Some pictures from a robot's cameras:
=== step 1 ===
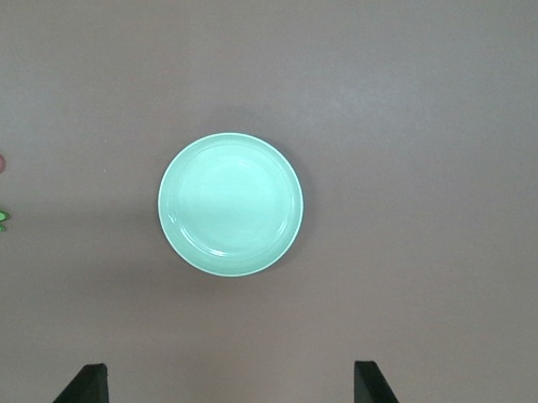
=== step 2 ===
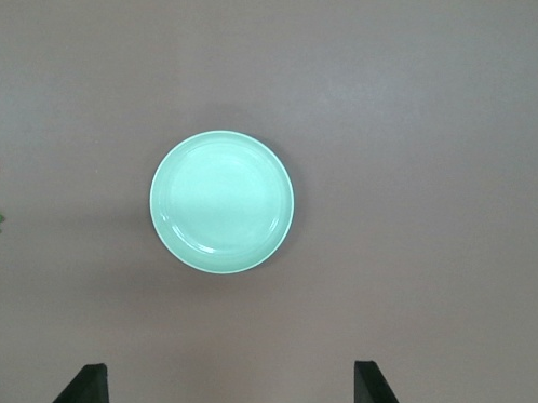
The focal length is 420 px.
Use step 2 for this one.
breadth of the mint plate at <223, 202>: 7.9 inches
